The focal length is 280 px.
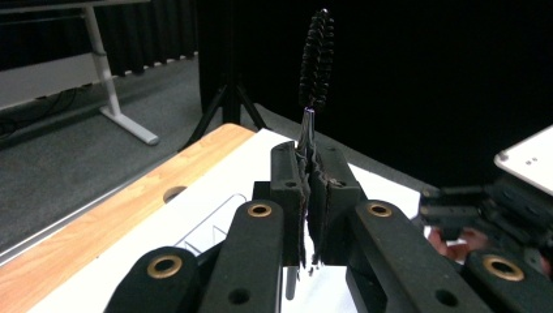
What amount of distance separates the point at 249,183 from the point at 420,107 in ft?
2.531

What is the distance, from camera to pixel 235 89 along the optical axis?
59.27 inches

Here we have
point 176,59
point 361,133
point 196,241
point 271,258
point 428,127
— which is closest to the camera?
point 271,258

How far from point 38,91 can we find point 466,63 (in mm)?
1785

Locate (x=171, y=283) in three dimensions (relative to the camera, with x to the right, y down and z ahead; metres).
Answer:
(-0.019, 0.023, 0.051)

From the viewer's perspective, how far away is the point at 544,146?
0.219 metres

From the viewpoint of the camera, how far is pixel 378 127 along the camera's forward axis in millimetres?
1114

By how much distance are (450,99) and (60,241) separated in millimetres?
1073

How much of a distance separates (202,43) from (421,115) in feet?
3.427

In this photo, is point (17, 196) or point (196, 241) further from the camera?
point (17, 196)

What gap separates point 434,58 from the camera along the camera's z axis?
0.900 m

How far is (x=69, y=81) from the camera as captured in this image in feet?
4.703

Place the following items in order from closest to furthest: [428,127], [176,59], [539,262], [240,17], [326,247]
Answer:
[326,247], [539,262], [428,127], [240,17], [176,59]

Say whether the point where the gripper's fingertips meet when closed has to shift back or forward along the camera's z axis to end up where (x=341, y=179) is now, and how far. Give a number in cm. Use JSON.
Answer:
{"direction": "back", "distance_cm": 3.2}

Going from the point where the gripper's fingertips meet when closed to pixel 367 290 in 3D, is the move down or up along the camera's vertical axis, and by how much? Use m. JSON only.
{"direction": "down", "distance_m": 0.026}

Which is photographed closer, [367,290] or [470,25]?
[367,290]

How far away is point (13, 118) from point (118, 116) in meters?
0.589

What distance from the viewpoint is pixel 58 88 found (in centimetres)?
140.2

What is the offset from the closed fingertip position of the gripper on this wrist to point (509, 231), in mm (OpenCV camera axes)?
(184, 55, 120)

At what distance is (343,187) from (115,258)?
388 mm

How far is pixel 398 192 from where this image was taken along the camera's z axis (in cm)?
52.7

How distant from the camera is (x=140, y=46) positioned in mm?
2169

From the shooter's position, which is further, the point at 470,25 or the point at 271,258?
the point at 470,25

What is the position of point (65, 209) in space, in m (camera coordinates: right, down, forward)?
(-0.887, 0.220, 1.181)

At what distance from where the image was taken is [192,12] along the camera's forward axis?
2.427 metres

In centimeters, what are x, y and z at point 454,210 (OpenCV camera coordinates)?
(16.3, 4.9, 25.8)

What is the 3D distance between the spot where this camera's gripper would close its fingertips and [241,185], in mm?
393
